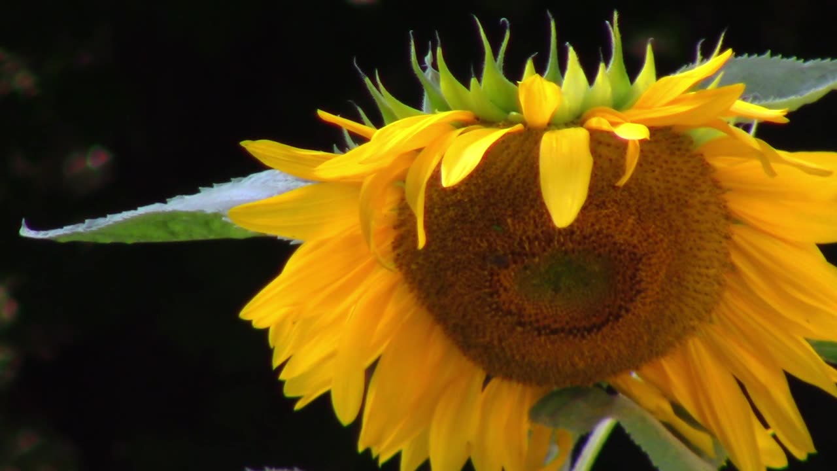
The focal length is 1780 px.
Distance between the curled petal located at (565, 173) and the yellow petal located at (389, 146) please
A) 0.047 m B) 0.207 m C) 0.127 m D) 0.078 m
D)
Depth of the yellow petal located at (389, 146) from the viewer?
A) 3.422 m B) 1.633 m C) 0.780 m D) 0.372 m
C)
How far are the drooping petal located at (689, 108) and the brown seed disc located at (571, 267) from each other?
A) 0.204 m B) 0.041 m C) 0.119 m D) 0.070 m
C)
What depth would a depth sensor at the camera report for the curled petal located at (565, 173)?
A) 0.771 m B) 0.541 m
A)
How far does the surface at (529, 98) lie from the point of view of this shot?
A) 0.523 m B) 0.785 m C) 0.348 m D) 1.181 m
B)
